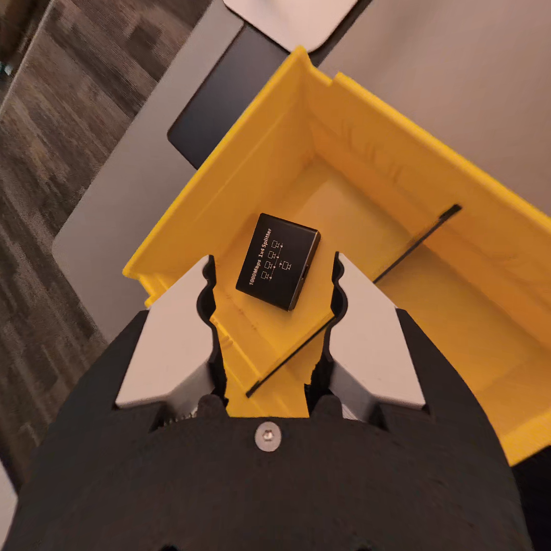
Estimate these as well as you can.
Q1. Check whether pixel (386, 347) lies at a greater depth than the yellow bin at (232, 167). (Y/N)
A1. N

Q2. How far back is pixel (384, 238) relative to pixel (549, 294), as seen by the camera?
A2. 8.4 centimetres

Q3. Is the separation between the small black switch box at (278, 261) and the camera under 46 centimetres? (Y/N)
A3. Y

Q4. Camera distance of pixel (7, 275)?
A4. 167.2 centimetres

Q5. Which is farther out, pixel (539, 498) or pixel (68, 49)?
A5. pixel (68, 49)

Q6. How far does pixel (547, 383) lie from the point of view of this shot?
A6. 16.6 centimetres

